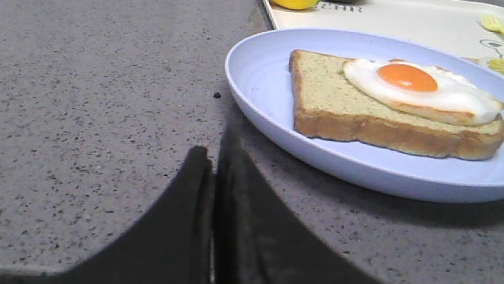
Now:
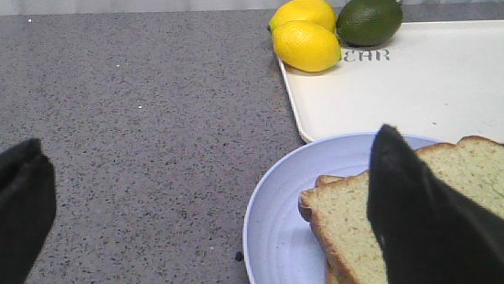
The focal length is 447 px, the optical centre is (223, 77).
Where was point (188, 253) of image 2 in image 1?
[171, 89]
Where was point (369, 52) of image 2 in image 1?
[344, 6]
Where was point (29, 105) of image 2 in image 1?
out of view
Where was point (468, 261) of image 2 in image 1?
on the gripper
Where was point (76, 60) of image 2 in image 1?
out of view
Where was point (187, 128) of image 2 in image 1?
[174, 26]
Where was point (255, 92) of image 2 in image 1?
[239, 15]
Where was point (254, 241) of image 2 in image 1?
[234, 74]
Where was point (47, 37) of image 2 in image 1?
out of view
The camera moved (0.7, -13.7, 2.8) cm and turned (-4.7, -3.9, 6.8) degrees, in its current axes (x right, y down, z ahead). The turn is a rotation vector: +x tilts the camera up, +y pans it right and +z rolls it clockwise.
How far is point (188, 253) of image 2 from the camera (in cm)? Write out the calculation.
In image 1: (171, 89)
Lens distortion: small
With the camera's turn undone = (171, 89) rotated by (4.7, 3.9, -6.8) degrees = (201, 57)
Parallax in y = 57 - 253 = -196 px
Pixels from centre = 57 - 77 = -20 px
Depth = (focal length * move down - pixels from centre * move ahead) / parallax = (447 * (-13.7) - (-20) * 2.8) / (-196) = (-6123.9 - (-56)) / (-196) = -6067.9 / (-196) = 31.0 cm
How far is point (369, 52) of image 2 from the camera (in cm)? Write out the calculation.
In image 1: (344, 6)
Lens distortion: small
With the camera's turn undone = (344, 6) rotated by (4.7, 3.9, -6.8) degrees = (368, -50)
Parallax in y = -50 - 52 = -102 px
Pixels from centre = -50 - 77 = -127 px
Depth = (focal length * move down - pixels from centre * move ahead) / parallax = (447 * (-13.7) - (-127) * 2.8) / (-102) = (-6123.9 - (-355.6)) / (-102) = -5768.3 / (-102) = 56.6 cm
